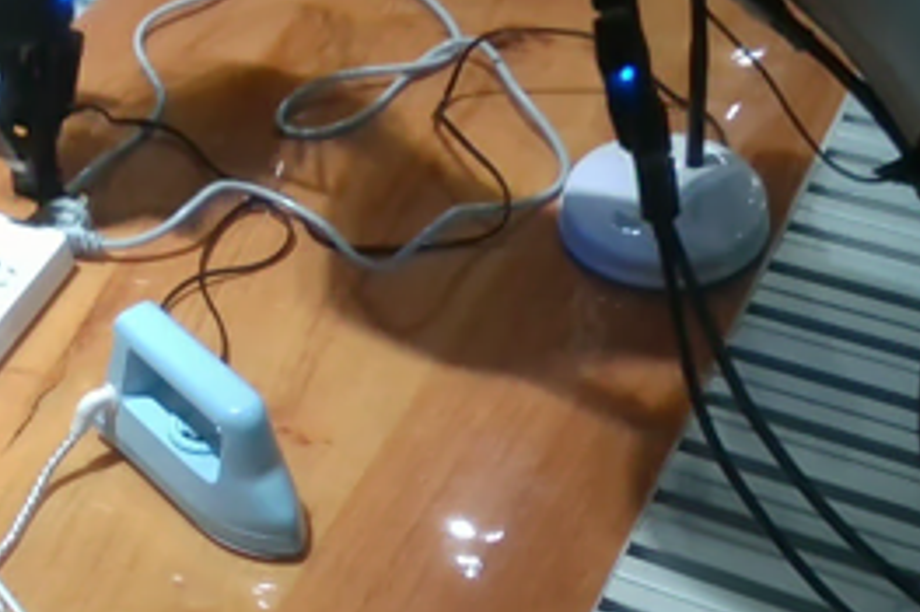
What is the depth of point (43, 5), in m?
1.013
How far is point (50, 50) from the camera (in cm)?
106.9
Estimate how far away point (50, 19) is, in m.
1.022
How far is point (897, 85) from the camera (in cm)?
58.3
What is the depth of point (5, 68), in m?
1.032
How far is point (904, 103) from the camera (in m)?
0.582
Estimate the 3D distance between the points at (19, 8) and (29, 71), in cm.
5.2
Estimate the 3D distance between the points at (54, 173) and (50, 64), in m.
0.091
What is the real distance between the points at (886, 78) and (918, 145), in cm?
2.8
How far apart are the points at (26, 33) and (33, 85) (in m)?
0.044
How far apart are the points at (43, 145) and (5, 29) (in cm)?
12.5
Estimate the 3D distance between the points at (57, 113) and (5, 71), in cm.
8.0
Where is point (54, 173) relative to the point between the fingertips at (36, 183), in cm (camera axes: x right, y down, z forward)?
1.1, -0.9, 0.9
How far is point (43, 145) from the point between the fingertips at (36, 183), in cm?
2.7
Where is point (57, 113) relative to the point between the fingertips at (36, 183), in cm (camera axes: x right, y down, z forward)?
2.0, -4.4, -2.5
